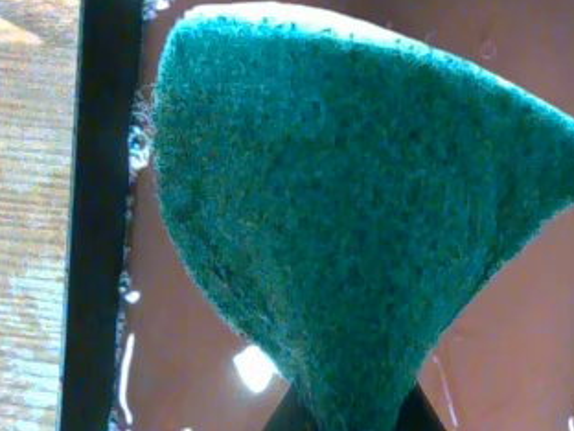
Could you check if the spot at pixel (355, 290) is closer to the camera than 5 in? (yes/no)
Yes.
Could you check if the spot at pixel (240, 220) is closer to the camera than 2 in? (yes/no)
No.
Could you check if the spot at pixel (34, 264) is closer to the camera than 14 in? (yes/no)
Yes.
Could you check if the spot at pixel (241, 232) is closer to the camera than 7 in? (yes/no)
Yes.
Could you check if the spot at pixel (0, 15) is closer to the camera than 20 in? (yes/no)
Yes.
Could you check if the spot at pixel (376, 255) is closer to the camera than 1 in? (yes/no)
No.
